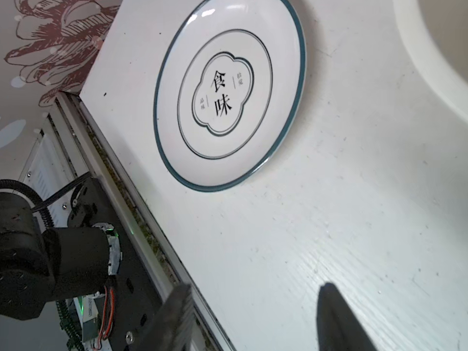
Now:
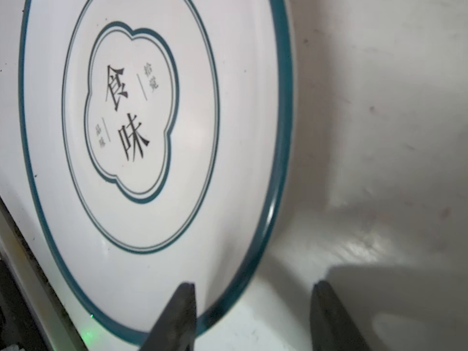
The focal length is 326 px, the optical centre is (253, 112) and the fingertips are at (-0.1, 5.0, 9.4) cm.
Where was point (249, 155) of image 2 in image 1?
[279, 115]
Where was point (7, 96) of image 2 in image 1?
[132, 77]
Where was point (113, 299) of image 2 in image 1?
[194, 176]
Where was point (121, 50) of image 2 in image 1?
[226, 65]
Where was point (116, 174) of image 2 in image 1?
[208, 122]
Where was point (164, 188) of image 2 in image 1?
[233, 130]
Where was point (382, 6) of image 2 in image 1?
[338, 68]
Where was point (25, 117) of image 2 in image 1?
[159, 87]
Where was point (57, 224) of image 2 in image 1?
[166, 144]
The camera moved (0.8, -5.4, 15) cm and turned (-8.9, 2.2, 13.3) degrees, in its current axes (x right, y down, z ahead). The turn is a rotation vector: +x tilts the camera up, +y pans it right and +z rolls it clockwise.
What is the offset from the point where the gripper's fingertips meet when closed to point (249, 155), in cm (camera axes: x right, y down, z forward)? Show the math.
In image 1: (279, 115)
Lens distortion: small
Corrected for the turn = (279, 115) rotated by (8.9, -2.2, -13.3) degrees = (261, 60)
Shift in y = 60 − 155 = -95 px
Pixels from centre = 60 − 112 = -52 px
Depth = (focal length × move down − pixels from centre × move ahead) ÷ shift = (326 × (-5.4) − (-52) × 15) ÷ (-95) = (-1760.4 − (-780)) ÷ (-95) = -980.4 ÷ (-95) = 10.3 cm
Right of the camera = (x − centre x) × depth ÷ focal length = (249 − 253) × 10.3 ÷ 326 = -0.1 cm
Down from the camera = (y − centre y) × depth ÷ focal length = (155 − 112) × 10.3 ÷ 326 = 1.4 cm
From the fingertips = (right, down, depth) − fingertips = (-0.1, 1.4, 10.3) − (-0.1, 5.0, 9.4) = (0.0, -3.6, 0.9) cm
Between the fingers? no
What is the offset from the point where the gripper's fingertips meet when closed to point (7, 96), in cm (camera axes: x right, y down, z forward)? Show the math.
In image 1: (132, 77)
Lens distortion: small
Corrected for the turn = (132, 77) rotated by (8.9, -2.2, -13.3) degrees = (104, 56)
Shift in x = 104 − 7 = 97 px
Pixels from centre = 104 − 253 = -149 px
Depth = (focal length × move right − pixels from centre × move ahead) ÷ shift = (326 × 0.8 − (-149) × 15) ÷ 97 = (260.8 − (-2235)) ÷ 97 = 2495.8 ÷ 97 = 25.7 cm
Right of the camera = (x − centre x) × depth ÷ focal length = (7 − 253) × 25.7 ÷ 326 = -19.4 cm
Down from the camera = (y − centre y) × depth ÷ focal length = (96 − 112) × 25.7 ÷ 326 = -1.3 cm
From the fingertips = (right, down, depth) − fingertips = (-19.4, -1.3, 25.7) − (-0.1, 5.0, 9.4) = (-19.3, -6.3, 16.3) cm
Between the fingers? no
